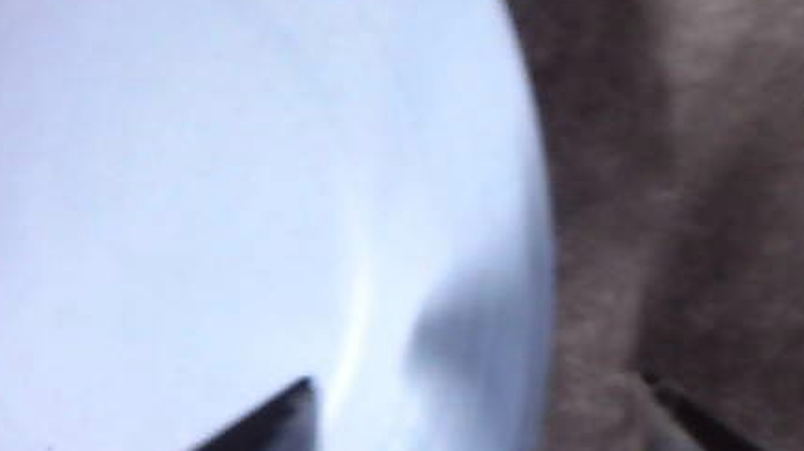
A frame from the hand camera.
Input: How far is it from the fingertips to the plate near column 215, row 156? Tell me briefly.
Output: Measured at the fingertips, my distance to the plate near column 215, row 156 is 2.9 inches.
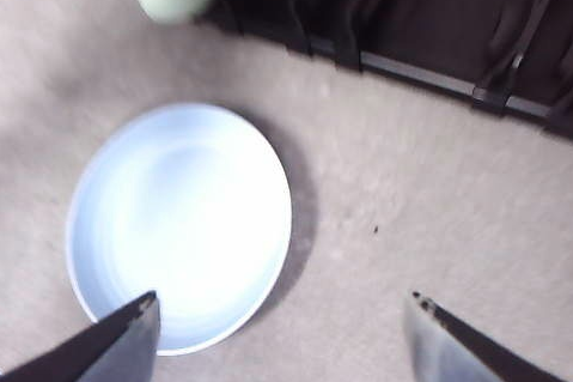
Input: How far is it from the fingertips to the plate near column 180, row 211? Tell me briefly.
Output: Measured at the fingertips, my distance to the plate near column 180, row 211 is 13.2 inches.
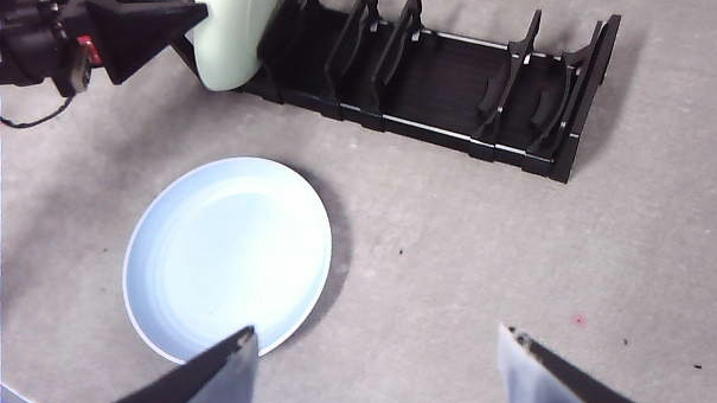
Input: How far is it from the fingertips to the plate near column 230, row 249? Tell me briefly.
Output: Measured at the fingertips, my distance to the plate near column 230, row 249 is 16.0 inches.
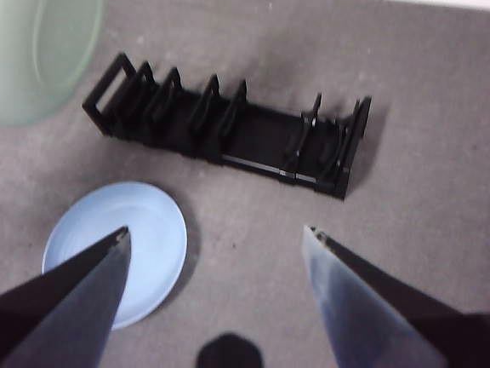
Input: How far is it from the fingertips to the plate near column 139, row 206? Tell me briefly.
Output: Measured at the fingertips, my distance to the plate near column 139, row 206 is 17.4 inches.
